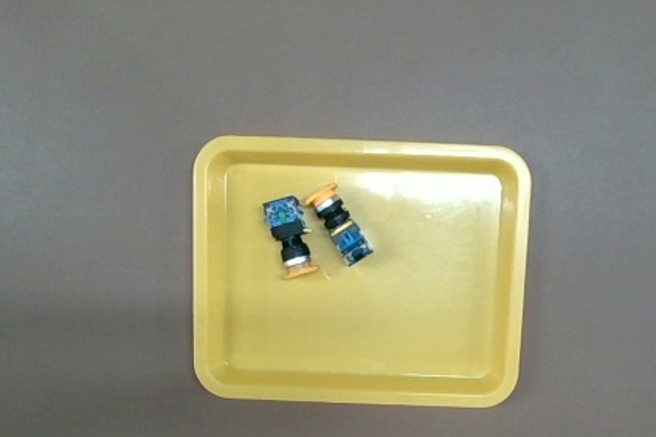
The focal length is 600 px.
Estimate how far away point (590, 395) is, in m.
0.64
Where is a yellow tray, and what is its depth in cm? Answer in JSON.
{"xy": [416, 326], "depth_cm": 63.6}
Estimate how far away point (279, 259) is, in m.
0.63
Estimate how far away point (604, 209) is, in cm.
61.7
